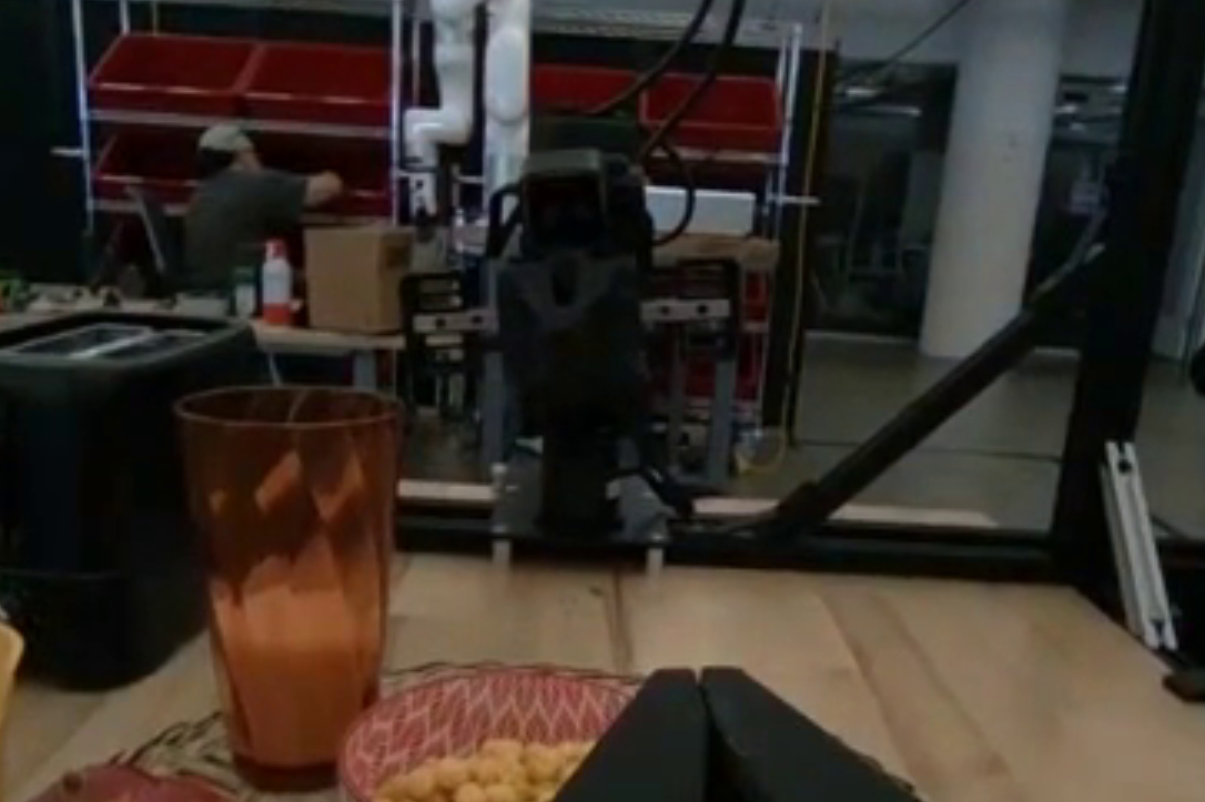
<question>In a horizontally flipped print of this photo, which half, left or right, should you tell a friend to check for the cup @ (x=287, y=447)?</question>
<answer>right</answer>
<question>Should a centred tool travel away from or towards the left side of the frame to grab the cup @ (x=287, y=447)?</question>
<answer>towards</answer>
